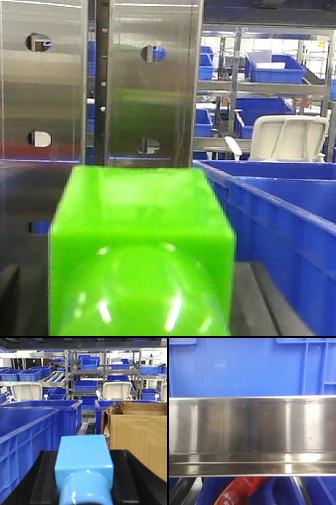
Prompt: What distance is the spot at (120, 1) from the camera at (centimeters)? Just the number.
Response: 23.5

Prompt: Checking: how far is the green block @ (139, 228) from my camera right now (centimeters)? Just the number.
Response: 8.7

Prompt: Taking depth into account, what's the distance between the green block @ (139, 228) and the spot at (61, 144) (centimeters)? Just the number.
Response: 17.2

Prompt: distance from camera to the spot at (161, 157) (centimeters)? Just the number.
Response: 26.1

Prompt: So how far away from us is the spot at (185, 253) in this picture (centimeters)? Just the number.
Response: 8.8

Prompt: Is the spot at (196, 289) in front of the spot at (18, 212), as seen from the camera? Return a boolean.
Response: True

